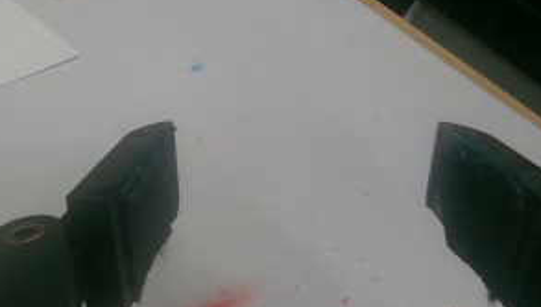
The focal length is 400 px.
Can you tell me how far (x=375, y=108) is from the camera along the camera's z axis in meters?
0.307

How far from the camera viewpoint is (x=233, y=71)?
0.265 m

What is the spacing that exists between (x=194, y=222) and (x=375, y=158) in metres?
0.137

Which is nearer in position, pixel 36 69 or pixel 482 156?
pixel 482 156

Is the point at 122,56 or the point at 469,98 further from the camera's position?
the point at 469,98

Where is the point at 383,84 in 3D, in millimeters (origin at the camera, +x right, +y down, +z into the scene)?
(96, -59, 337)

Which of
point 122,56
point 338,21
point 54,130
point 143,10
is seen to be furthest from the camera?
point 338,21

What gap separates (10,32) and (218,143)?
0.408 ft

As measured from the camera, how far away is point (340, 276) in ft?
0.635

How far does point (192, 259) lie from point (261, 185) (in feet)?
0.186

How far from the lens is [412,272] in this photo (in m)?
0.214

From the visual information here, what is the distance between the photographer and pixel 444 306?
208mm

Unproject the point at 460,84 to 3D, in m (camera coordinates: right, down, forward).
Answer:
(0.193, -0.070, 0.402)

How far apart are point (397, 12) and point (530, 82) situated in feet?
1.885

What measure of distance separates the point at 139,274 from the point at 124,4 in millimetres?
233

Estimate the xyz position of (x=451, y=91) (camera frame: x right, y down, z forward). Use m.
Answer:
(0.175, -0.060, 0.383)

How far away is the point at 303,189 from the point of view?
0.723 feet

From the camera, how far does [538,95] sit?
58.73 inches

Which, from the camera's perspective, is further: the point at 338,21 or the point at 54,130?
the point at 338,21

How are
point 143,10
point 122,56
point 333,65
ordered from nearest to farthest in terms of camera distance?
1. point 122,56
2. point 143,10
3. point 333,65

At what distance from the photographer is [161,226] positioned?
0.300 ft

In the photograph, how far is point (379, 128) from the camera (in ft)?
0.952

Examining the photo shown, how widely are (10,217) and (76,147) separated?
0.042m
